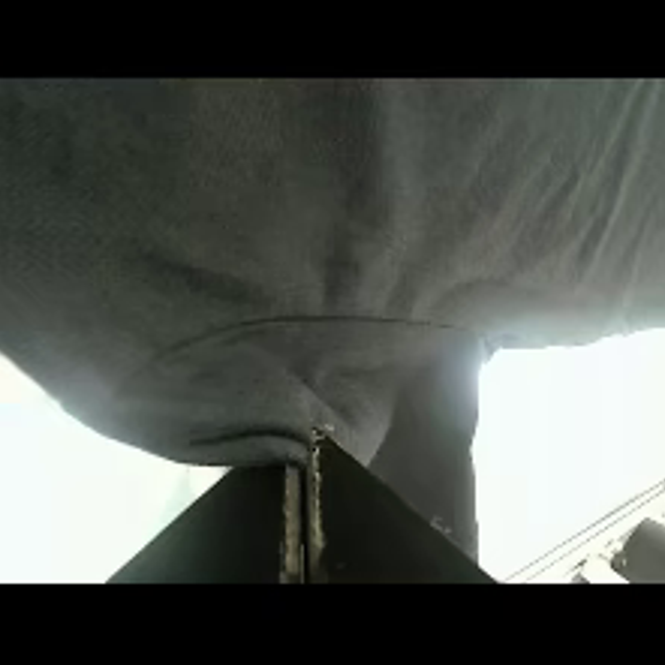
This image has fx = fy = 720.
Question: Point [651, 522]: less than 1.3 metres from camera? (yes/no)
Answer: Yes.

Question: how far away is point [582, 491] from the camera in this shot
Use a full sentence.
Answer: Point [582, 491] sits 0.494 metres from the camera.

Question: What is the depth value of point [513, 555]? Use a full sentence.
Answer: From the look of it, point [513, 555] is 0.441 metres from the camera.

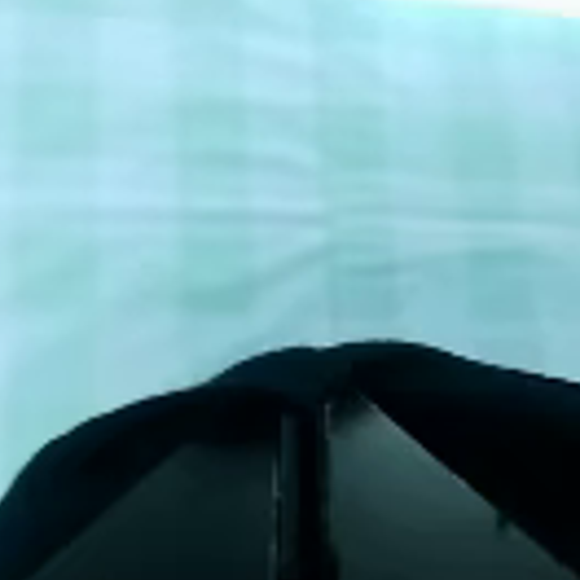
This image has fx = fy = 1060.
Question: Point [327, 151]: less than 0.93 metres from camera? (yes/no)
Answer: Yes.

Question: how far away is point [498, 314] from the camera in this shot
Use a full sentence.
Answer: Point [498, 314] sits 0.570 metres from the camera.

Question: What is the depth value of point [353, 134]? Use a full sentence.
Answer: From the look of it, point [353, 134] is 0.577 metres from the camera.

